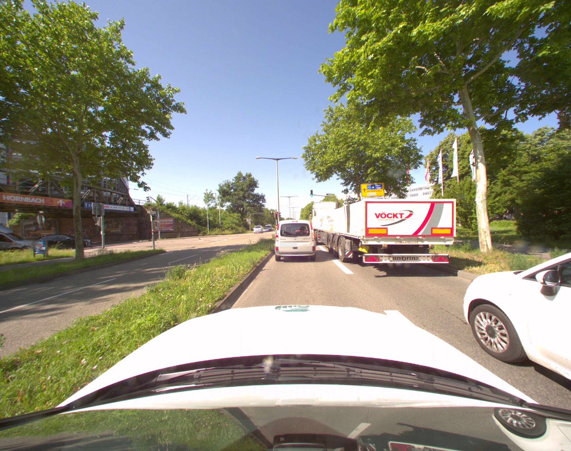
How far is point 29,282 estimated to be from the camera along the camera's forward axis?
292 inches

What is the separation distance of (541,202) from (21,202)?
45.0 meters

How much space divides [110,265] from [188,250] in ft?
19.9

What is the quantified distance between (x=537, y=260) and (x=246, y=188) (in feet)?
243

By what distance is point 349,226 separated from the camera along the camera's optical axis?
23.8 feet

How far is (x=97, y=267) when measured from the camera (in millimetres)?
10040

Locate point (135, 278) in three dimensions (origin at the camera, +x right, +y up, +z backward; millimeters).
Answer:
(-5168, -1799, -7177)

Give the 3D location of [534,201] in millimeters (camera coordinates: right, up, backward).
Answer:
(14120, 1287, -12309)

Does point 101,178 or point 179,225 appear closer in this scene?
point 101,178

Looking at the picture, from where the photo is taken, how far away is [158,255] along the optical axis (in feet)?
48.4

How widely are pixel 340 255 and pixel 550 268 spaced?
7179mm

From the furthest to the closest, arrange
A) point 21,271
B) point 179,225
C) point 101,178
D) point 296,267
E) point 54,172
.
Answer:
point 179,225 → point 101,178 → point 54,172 → point 21,271 → point 296,267

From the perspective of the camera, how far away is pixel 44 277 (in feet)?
26.1

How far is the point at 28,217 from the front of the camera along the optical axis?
109ft

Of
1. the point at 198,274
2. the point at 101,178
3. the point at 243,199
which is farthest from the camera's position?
the point at 243,199

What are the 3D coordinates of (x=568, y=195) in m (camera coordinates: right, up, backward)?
(13.16, 1.34, -10.08)

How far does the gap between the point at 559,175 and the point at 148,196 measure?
124 ft

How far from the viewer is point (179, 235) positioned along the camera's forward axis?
144 feet

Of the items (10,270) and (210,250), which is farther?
(210,250)

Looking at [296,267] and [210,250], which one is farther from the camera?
[210,250]

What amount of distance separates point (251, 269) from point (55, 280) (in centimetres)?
780

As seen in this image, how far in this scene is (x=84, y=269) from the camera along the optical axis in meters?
9.40

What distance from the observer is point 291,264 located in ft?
27.3
